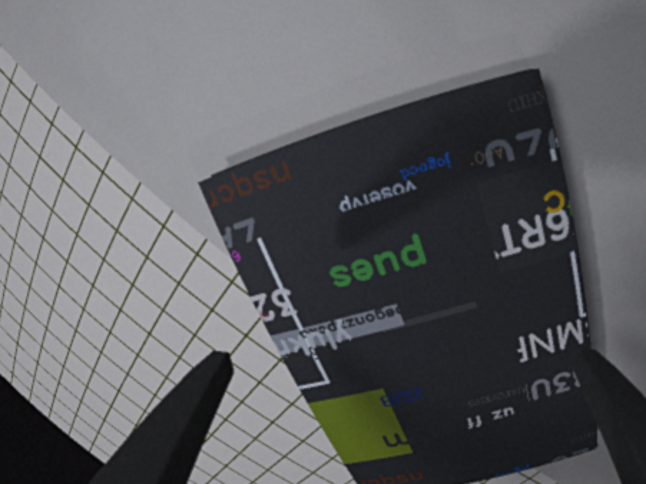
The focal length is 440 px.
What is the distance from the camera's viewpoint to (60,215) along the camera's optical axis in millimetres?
203

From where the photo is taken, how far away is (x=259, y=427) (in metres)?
0.23

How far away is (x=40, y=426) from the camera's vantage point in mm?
1897

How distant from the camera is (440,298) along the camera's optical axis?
16.3 centimetres

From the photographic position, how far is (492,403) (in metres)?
0.18

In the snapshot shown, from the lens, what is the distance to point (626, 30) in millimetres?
122

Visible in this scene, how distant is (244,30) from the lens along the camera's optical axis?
0.501ft

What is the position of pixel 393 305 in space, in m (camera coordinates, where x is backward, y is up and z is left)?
(-0.168, -0.025, -0.027)

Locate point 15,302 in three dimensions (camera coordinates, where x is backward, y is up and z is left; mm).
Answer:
(-237, -38, 202)

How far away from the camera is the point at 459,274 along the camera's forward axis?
0.16 m
